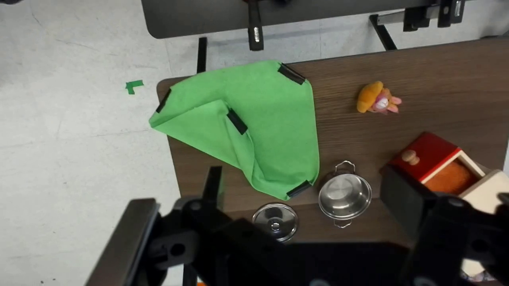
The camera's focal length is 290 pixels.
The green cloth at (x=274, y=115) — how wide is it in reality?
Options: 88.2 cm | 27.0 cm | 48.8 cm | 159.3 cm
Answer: 27.0 cm
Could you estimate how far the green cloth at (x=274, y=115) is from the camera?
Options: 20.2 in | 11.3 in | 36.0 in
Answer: 20.2 in
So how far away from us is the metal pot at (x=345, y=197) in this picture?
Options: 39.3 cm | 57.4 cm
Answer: 57.4 cm
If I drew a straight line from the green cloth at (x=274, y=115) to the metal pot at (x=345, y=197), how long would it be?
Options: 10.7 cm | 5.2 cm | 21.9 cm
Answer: 21.9 cm
